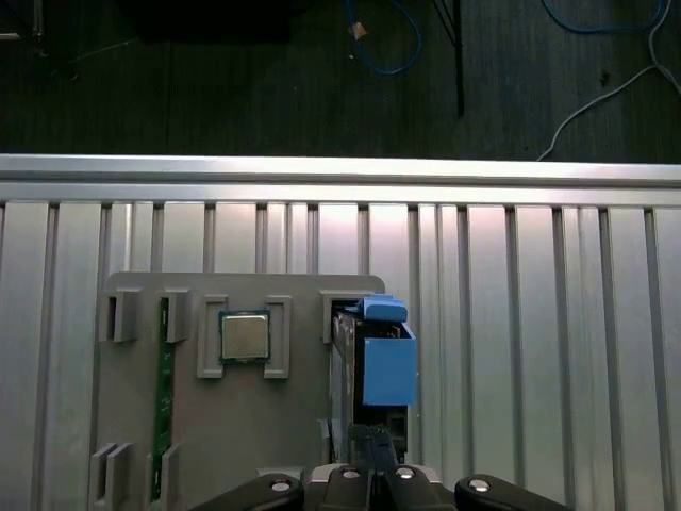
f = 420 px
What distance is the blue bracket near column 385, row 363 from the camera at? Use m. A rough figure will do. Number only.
0.16

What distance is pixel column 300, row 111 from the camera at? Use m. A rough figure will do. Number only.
1.16

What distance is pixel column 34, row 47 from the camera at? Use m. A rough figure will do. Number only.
1.05

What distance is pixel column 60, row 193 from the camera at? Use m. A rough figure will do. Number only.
0.32

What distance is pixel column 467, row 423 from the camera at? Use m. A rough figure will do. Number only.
0.32

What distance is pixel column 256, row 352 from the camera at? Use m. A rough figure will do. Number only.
0.30

